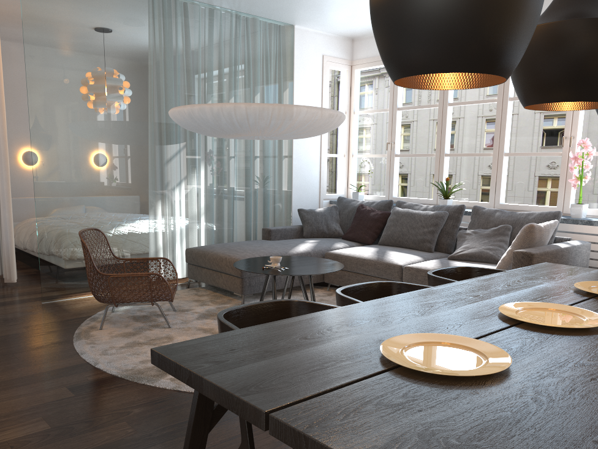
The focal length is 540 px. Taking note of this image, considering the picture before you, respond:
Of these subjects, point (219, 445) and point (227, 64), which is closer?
point (219, 445)

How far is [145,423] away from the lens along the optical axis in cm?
249

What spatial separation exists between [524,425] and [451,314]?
876 millimetres

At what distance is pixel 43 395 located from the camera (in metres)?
2.79

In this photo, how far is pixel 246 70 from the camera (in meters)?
5.93

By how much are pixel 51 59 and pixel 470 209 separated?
4.17 m

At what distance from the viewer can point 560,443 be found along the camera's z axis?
102 cm

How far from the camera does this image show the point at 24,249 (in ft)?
20.1

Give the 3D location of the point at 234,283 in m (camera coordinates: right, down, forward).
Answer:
(-0.57, 0.52, 4.78)

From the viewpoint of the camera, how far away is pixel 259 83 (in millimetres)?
6056

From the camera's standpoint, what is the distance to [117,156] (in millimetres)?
5067

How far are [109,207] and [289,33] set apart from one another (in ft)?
9.35

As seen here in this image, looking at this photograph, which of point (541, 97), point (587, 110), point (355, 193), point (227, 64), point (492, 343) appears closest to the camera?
point (492, 343)

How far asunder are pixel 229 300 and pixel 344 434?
3912 mm

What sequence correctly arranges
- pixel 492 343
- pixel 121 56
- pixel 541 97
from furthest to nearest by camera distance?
pixel 121 56 > pixel 541 97 > pixel 492 343

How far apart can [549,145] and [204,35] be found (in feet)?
192

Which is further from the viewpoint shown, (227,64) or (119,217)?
(227,64)

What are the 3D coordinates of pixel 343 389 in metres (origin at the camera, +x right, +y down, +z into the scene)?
(0.11, 0.39, 1.26)

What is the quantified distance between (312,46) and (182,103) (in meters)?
1.89

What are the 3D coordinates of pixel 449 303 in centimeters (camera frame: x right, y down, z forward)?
(59, 31, 212)

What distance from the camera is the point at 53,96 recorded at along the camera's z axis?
4.66 metres

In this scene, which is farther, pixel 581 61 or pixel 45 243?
pixel 45 243

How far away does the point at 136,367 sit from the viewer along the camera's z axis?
10.5 feet
